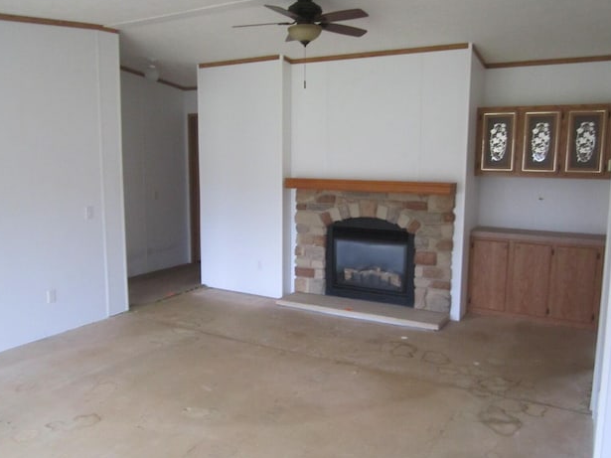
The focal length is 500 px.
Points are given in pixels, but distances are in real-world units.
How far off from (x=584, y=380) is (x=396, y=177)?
8.12ft

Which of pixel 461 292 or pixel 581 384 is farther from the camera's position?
pixel 461 292

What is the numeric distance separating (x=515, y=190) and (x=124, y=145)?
4.69m

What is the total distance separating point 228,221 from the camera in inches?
230

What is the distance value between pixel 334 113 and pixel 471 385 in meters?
3.10

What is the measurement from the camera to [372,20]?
4020 millimetres

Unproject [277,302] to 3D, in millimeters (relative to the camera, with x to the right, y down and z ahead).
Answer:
(-302, 797, 5364)

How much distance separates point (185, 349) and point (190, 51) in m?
3.05

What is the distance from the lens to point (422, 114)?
4899 millimetres

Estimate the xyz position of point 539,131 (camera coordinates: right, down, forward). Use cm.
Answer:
(227, -94, 481)

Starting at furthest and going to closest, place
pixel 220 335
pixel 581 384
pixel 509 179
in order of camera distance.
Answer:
pixel 509 179 → pixel 220 335 → pixel 581 384

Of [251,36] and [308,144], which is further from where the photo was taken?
[308,144]

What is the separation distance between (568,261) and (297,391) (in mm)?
3002

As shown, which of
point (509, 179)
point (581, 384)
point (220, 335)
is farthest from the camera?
point (509, 179)

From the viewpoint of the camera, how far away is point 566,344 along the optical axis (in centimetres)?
431

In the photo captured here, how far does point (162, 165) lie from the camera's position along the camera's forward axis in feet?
22.7

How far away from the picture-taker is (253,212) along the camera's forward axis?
5.66 meters

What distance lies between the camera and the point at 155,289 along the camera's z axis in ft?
19.4

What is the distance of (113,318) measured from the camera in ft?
15.8

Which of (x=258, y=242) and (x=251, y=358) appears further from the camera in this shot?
(x=258, y=242)

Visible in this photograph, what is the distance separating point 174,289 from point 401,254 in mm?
2729

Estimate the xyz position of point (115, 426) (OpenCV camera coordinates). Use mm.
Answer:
(-1099, 1146, 2864)

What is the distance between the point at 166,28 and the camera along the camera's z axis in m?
4.35
